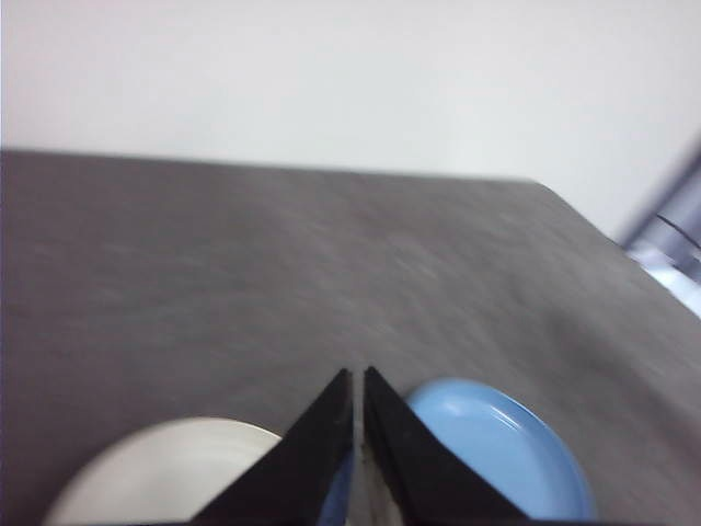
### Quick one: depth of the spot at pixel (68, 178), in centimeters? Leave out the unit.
61.8

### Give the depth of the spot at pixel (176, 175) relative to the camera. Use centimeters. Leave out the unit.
70.4

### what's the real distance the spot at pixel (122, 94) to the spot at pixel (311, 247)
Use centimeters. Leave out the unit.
31.0

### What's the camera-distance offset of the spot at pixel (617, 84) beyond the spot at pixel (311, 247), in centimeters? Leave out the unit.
36.8

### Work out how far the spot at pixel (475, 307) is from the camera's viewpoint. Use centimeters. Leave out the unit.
71.5

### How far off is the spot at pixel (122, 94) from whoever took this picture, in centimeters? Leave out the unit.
64.0

